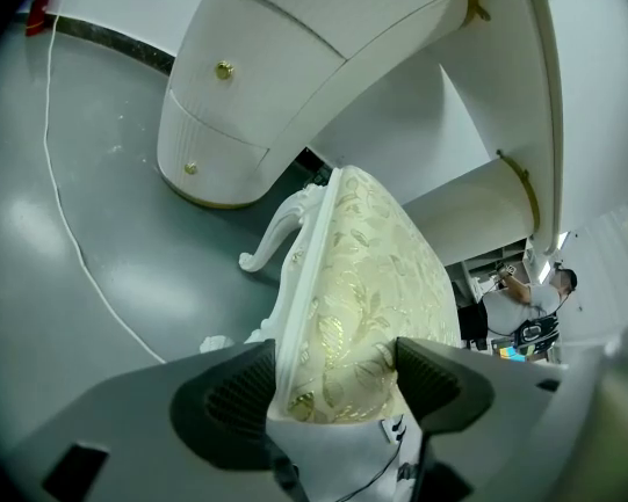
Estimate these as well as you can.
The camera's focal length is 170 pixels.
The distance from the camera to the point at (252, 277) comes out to 441 millimetres.
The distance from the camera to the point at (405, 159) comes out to 554 millimetres.
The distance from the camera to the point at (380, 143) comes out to 526 millimetres.
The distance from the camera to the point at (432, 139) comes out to 462 millimetres.
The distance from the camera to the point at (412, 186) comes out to 643 millimetres.
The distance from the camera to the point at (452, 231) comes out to 373 millimetres.
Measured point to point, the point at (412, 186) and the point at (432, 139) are 213 millimetres apart.
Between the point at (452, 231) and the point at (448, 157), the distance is 353 millimetres.
